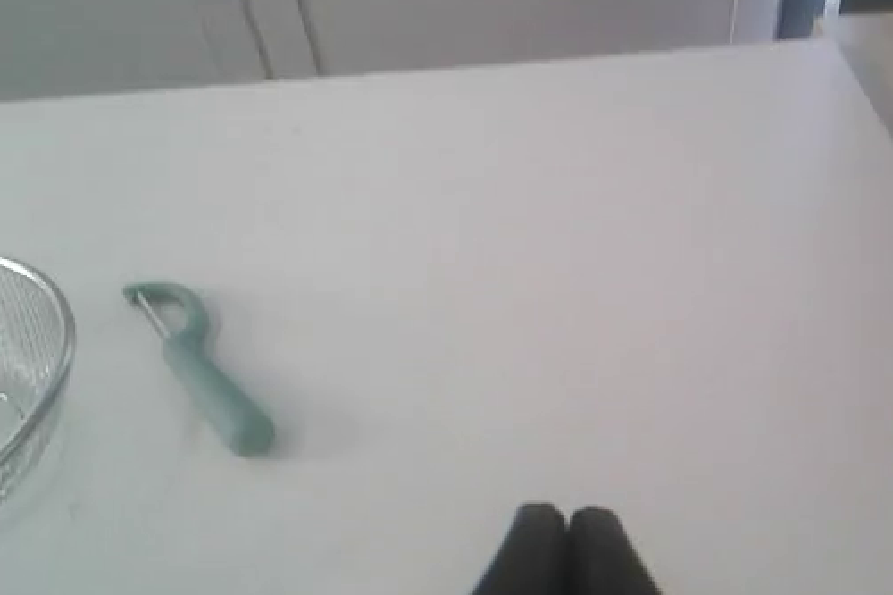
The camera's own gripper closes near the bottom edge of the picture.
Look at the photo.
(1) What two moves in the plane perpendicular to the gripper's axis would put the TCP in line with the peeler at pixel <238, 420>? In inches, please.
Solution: 6.3 in to the left and 4.8 in down
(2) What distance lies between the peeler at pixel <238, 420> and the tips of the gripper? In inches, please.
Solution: 14.3 in
